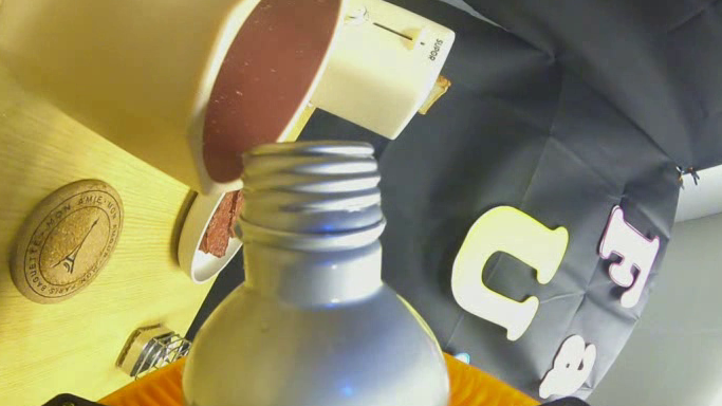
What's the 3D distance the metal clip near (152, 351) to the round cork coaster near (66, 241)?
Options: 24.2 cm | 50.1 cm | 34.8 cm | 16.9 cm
24.2 cm
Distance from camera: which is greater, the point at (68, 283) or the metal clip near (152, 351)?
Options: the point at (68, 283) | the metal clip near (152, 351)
the metal clip near (152, 351)
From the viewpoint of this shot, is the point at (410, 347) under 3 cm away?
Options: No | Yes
No
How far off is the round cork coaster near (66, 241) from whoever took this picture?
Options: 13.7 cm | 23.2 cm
13.7 cm
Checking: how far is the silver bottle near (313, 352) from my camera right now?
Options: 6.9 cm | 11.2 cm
6.9 cm
